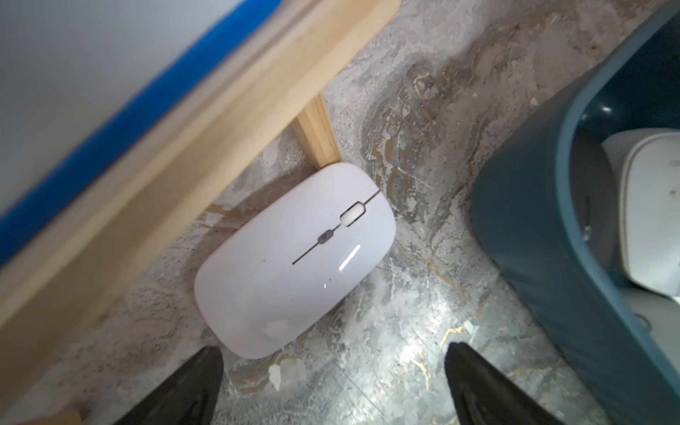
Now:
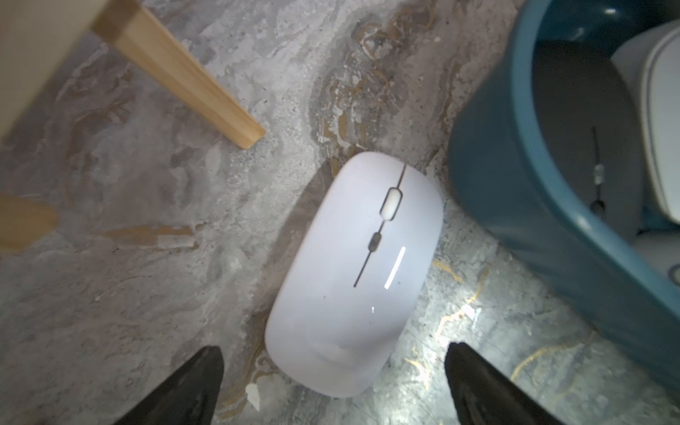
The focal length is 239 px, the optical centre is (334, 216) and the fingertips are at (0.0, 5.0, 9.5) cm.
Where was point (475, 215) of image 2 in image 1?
[486, 247]
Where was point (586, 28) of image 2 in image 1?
[587, 116]
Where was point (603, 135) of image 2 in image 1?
[593, 204]
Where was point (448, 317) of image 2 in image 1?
[452, 330]
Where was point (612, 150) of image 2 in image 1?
[597, 217]
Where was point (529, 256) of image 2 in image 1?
[524, 288]
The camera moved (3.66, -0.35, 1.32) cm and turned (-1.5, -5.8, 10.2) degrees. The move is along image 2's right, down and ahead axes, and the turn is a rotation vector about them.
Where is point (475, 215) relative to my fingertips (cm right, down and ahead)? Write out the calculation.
In image 1: (486, 247)
Lens distortion: small
With the camera's turn undone = (486, 247) rotated by (1.5, 5.8, -10.2) degrees = (525, 211)
Shift in x = 525 - 475 = 50 px
Pixels from centre = 525 - 334 = 191 px
Depth = (focal length · move right - pixels from centre · move ahead) / shift = (239 · 3.66 - 191 · 1.32) / 50 = (874.74 - 252.12) / 50 = 622.62 / 50 = 12.5 cm
Right of the camera = (x - centre x) · depth / focal length = (475 - 334) · 12.5 / 239 = 7.4 cm
Down from the camera = (y - centre y) · depth / focal length = (215 - 216) · 12.5 / 239 = -0.1 cm
Offset = (right, down, depth) - fingertips = (7.4, -0.1, 12.5) - (0.0, 5.0, 9.5) = (7.4, -5.1, 3.0) cm
If I closed now, would that point be between the fingertips? no
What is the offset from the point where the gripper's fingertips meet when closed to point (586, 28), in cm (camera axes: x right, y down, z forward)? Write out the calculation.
In image 1: (587, 116)
Lens distortion: small, but non-square pixels can throw off triangulation
Estimated depth ≈ 13.1 cm
Right of the camera ≈ 13.9 cm
Down from the camera ≈ -9.7 cm
Offset = (right, down, depth) - fingertips = (13.9, -9.7, 13.1) - (0.0, 5.0, 9.5) = (13.9, -14.7, 3.6) cm
If I closed now, would that point be between the fingertips? no
